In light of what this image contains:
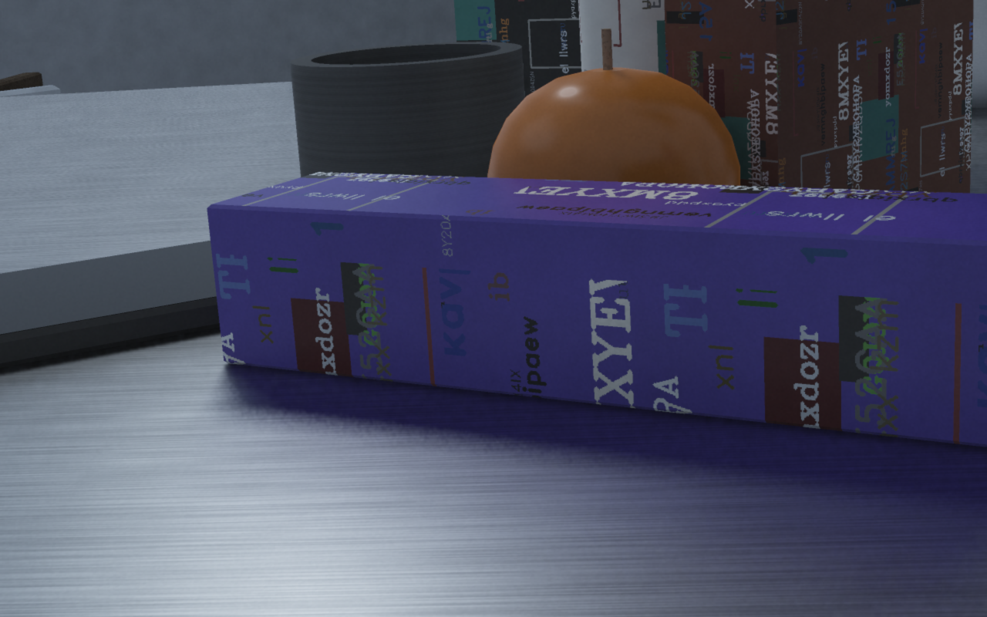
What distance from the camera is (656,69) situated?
18.30 inches

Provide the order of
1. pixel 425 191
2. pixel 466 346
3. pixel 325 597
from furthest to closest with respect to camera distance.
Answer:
pixel 425 191
pixel 466 346
pixel 325 597

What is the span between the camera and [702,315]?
29.6cm

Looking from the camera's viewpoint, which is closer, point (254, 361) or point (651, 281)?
point (651, 281)

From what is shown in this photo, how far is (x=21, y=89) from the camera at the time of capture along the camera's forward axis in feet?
6.21

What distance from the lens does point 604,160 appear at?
35.7 cm

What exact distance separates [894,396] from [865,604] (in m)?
0.07

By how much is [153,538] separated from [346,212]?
0.324 ft

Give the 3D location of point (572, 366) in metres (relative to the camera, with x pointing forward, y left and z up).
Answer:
(0.313, -0.016, -0.012)

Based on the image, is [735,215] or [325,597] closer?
[325,597]

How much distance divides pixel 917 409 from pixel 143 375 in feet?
0.58

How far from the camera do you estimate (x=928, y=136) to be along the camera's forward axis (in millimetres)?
433

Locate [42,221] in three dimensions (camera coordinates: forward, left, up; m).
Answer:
(0.559, 0.167, 0.032)

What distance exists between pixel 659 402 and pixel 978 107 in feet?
1.46

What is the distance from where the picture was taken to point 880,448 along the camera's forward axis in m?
0.28

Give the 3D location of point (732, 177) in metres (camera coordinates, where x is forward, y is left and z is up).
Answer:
(0.374, -0.059, 0.032)

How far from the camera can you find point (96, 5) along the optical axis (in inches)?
141.37

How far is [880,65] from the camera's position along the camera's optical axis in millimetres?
413

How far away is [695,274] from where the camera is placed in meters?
0.29

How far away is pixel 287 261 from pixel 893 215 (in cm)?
13.4

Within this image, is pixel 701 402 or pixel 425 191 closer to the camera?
pixel 701 402

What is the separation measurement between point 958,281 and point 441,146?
0.32 metres

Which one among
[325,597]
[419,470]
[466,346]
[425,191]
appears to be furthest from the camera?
[425,191]
